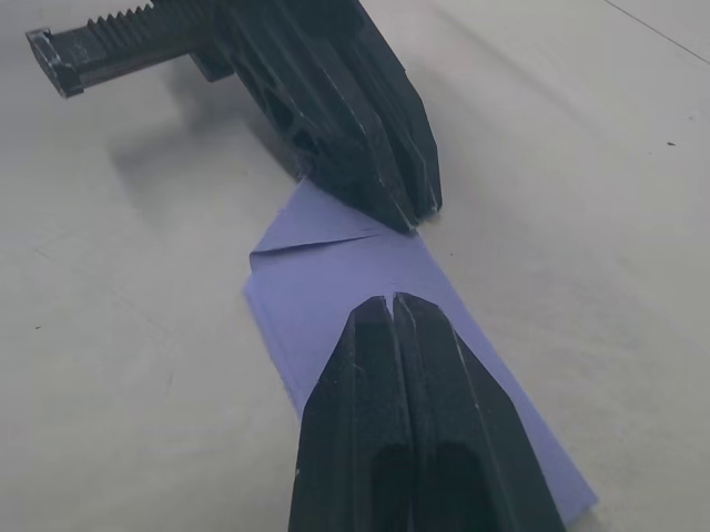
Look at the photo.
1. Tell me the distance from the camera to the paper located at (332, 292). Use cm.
10.9
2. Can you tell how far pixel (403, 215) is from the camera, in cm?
12.1
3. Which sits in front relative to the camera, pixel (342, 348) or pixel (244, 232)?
pixel (342, 348)
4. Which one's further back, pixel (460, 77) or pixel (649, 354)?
pixel (460, 77)
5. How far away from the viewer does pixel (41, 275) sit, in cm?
11.5
